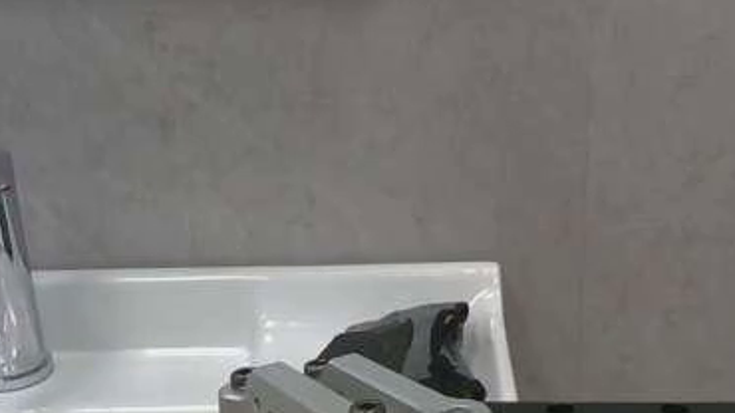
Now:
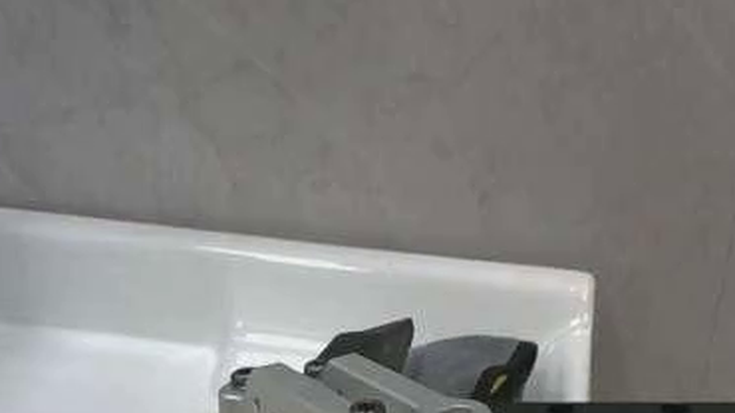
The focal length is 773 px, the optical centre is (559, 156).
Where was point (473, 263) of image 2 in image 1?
[418, 266]
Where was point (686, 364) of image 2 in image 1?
[567, 320]
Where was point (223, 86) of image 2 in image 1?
[239, 166]
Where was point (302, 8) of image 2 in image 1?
[292, 110]
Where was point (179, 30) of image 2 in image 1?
[209, 132]
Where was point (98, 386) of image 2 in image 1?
[170, 377]
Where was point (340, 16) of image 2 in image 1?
[317, 112]
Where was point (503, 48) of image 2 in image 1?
[425, 122]
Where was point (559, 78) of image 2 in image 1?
[462, 137]
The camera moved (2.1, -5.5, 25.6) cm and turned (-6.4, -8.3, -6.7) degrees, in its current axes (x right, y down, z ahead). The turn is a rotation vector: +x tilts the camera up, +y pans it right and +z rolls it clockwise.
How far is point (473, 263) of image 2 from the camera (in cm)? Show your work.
In image 1: (418, 266)
Lens distortion: small
Corrected for the turn = (418, 266) rotated by (6.4, 8.3, 6.7) degrees = (526, 168)
Shift in y = 168 − 263 = -95 px
Pixels from centre = 168 − 156 = 12 px
Depth = (focal length × move down − pixels from centre × move ahead) ÷ shift = (773 × (-5.5) − 12 × 25.6) ÷ (-95) = (-4251.5 − 307.2) ÷ (-95) = -4558.7 ÷ (-95) = 48.0 cm
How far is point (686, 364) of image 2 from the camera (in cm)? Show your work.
In image 1: (567, 320)
Lens distortion: small
Corrected for the turn = (567, 320) rotated by (6.4, 8.3, 6.7) degrees = (665, 239)
Shift in y = 239 − 364 = -125 px
Pixels from centre = 239 − 156 = 83 px
Depth = (focal length × move down − pixels from centre × move ahead) ÷ shift = (773 × (-5.5) − 83 × 25.6) ÷ (-125) = (-4251.5 − 2124.8) ÷ (-125) = -6376.3 ÷ (-125) = 51.0 cm
